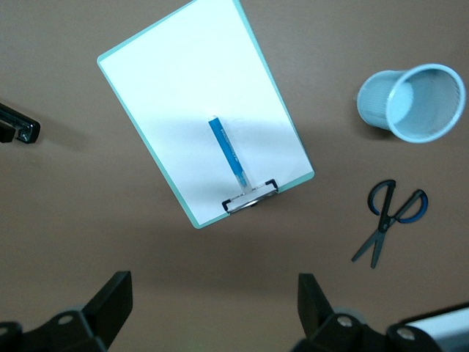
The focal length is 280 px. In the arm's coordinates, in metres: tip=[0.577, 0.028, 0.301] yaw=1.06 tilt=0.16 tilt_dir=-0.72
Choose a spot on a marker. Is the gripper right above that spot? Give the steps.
Marker: pixel (229, 152)
Where the gripper would land: (233, 166)
Offset right in the picture ≈ -0.006 m
Offset up in the picture ≈ 0.022 m
Picture right, in the arm's axes = (cos(yaw), sin(yaw)) = (cos(1.06), sin(1.06)) = (0.489, 0.872)
Picture up, in the arm's axes = (-sin(yaw), cos(yaw)) = (-0.872, 0.489)
Move = offset right × picture right + offset up × picture up = -0.006 × (0.489, 0.872) + 0.022 × (-0.872, 0.489) = (-0.022, 0.006) m
Target = tip + move = (0.577, 0.028) + (-0.022, 0.006) = (0.555, 0.034) m
Length of the move = √((-0.022)² + 0.006²) = 0.023 m
Lined up (within 0.02 m)? 0.023 ≥ 0.02, so no
